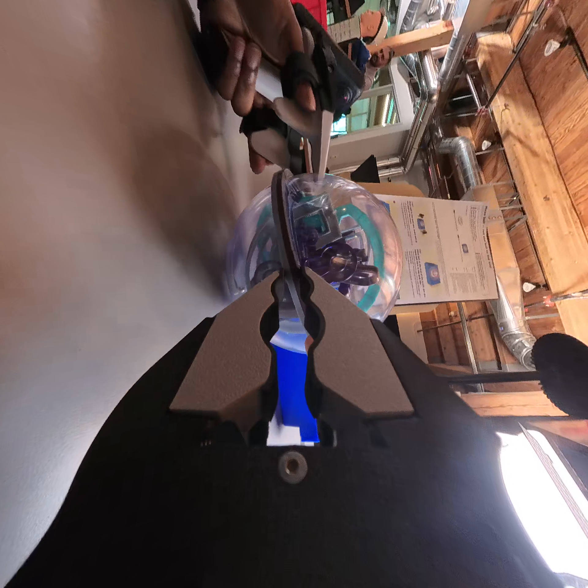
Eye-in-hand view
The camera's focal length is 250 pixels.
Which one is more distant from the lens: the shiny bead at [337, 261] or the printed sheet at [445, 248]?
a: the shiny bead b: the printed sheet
b: the printed sheet
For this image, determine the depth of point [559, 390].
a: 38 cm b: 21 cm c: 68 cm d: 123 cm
d: 123 cm
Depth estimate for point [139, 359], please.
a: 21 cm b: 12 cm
b: 12 cm
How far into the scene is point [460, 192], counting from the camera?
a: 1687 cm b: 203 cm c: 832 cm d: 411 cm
d: 411 cm
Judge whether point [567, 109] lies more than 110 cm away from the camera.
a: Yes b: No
a: Yes
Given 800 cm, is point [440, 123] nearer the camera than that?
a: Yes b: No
a: Yes
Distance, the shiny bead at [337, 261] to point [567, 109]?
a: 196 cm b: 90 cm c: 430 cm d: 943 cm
c: 430 cm
